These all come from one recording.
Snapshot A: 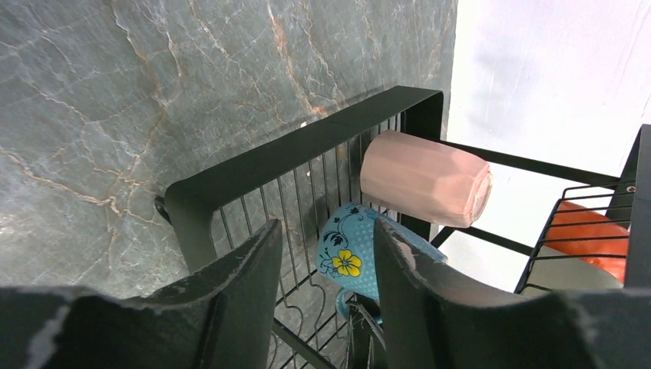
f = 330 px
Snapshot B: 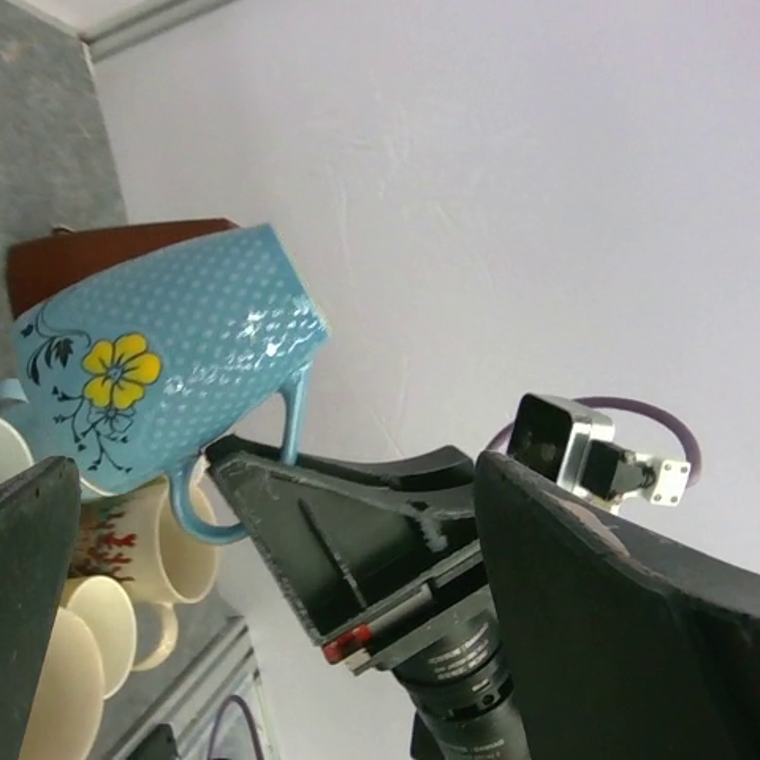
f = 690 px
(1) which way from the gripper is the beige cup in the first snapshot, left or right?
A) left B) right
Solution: B
